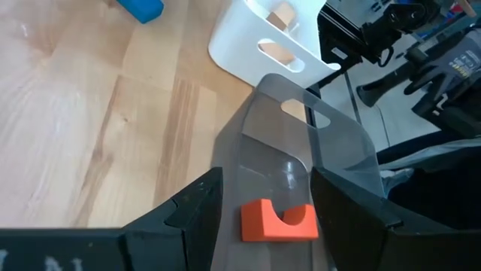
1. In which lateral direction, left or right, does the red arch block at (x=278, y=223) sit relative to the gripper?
right
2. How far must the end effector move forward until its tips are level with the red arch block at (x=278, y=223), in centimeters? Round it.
6 cm
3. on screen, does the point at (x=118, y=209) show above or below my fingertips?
below
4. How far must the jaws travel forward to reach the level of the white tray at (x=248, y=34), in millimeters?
156 mm
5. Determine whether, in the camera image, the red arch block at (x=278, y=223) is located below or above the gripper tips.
below
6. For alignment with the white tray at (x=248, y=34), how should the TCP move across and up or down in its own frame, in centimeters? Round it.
1 cm left, then 7 cm up
